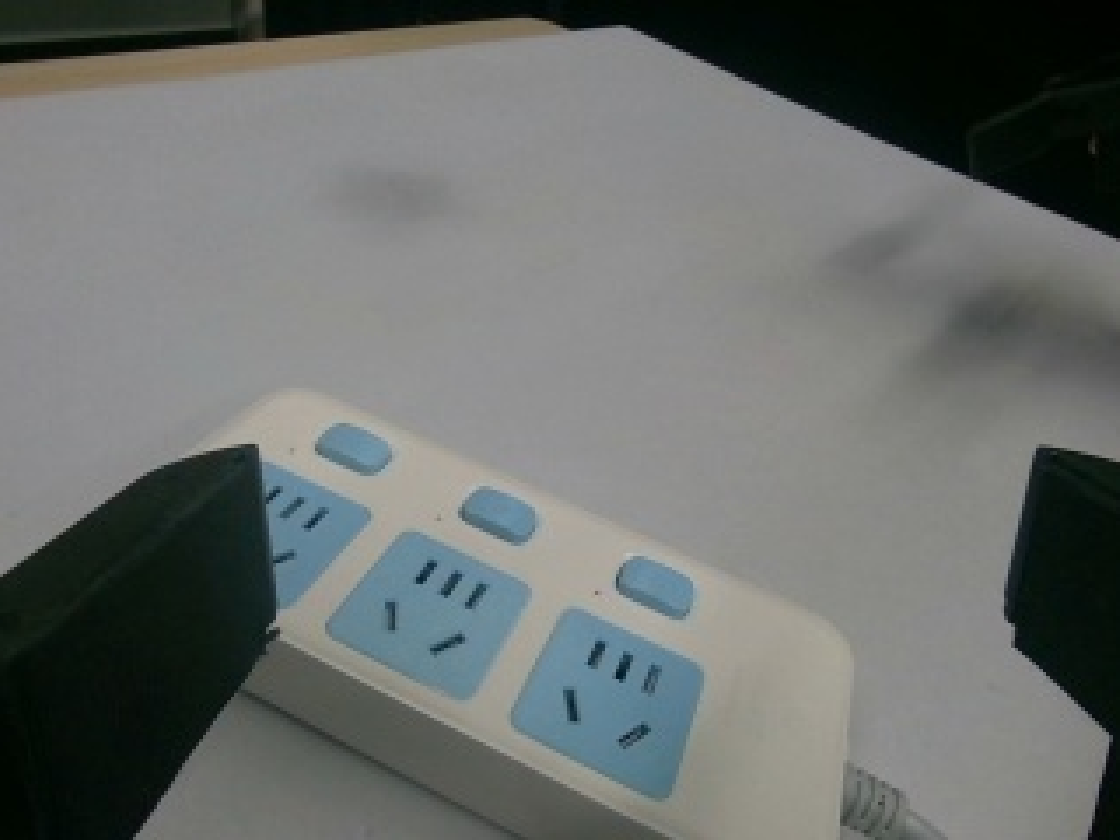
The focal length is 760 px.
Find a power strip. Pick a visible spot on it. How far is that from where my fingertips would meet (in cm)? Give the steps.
Where the fingertips would meet: at (635, 470), depth ≈ 11.4 cm
Power strip: at (540, 663), depth ≈ 16.0 cm
Forward = object depth - fingertip depth = 16.0 - 11.4 = 4.6 cm
Right of the fingertips ≈ -1.6 cm
Down from the fingertips ≈ 4.4 cm
Straight-line distance = √(forward² + right² + down²) = √(4.6² + (-1.6)² + 4.4²) = 6.6 cm
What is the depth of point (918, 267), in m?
0.42
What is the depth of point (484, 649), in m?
0.16
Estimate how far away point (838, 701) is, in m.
0.17
